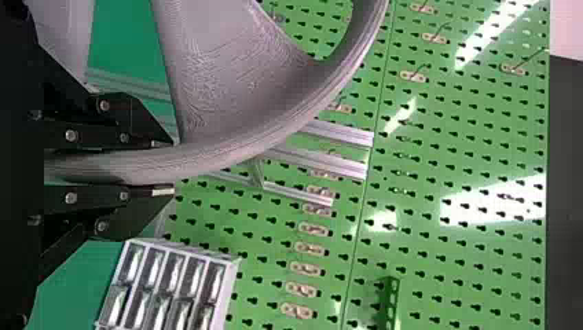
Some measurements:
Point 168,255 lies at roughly 601mm from the camera.
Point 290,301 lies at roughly 726mm from the camera.
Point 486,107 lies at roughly 871mm from the camera.
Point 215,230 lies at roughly 762mm from the camera.
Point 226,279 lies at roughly 614mm from the camera.
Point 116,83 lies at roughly 396mm from the camera.
